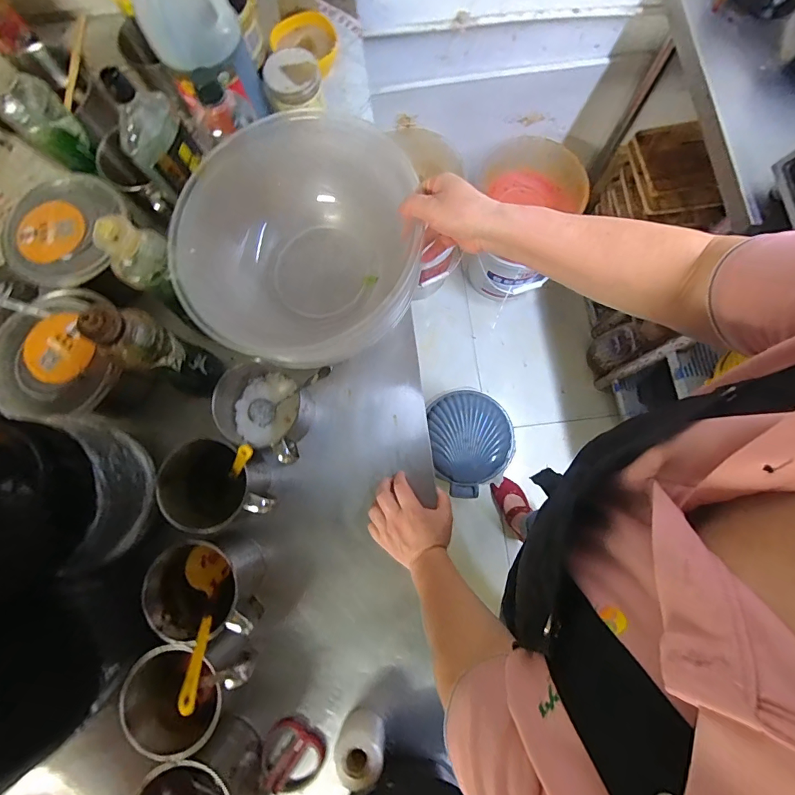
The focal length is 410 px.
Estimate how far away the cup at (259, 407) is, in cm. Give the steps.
Opposite edges: (211, 401), (313, 420)
True size ≈ 14.4 cm
Apparent size = sqrt((313 - 211)^2 + (420 - 401)^2) = 104 px
Depth = focal length * true size / apparent size = 410 * 14.4 / 104 = 56.8 cm
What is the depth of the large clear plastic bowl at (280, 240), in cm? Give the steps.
Opposite edges: (294, 110), (294, 369)
True size ≈ 33.3 cm
Apparent size = 369 - 110 = 259 px
Depth = focal length * true size / apparent size = 410 * 33.3 / 259 = 52.7 cm
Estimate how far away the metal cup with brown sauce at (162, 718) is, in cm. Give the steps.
Opposite edges: (123, 682), (246, 681)
True size ≈ 14.9 cm
Apparent size = sqrt((246 - 123)^2 + (682 - 681)^2) = 123 px
Depth = focal length * true size / apparent size = 410 * 14.9 / 123 = 49.7 cm
